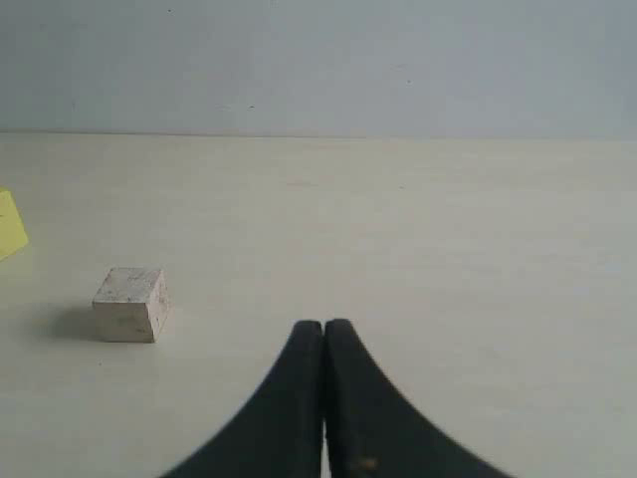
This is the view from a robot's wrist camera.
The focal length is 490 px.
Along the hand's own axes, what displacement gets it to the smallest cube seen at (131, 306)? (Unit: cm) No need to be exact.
Move 13cm left, 10cm down and 20cm forward.

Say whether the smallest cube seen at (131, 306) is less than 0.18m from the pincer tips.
no

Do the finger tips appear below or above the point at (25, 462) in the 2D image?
In the 2D image, the finger tips are above the point at (25, 462).

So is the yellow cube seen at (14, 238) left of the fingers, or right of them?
The answer is left.

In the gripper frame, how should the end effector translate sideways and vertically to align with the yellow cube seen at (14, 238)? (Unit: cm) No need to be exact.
The gripper should go 27cm left and 10cm down.

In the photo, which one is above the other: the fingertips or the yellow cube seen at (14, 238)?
In the photo, the yellow cube seen at (14, 238) is above the fingertips.

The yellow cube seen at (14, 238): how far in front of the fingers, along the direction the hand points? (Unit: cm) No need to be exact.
Roughly 32cm ahead of the tips.

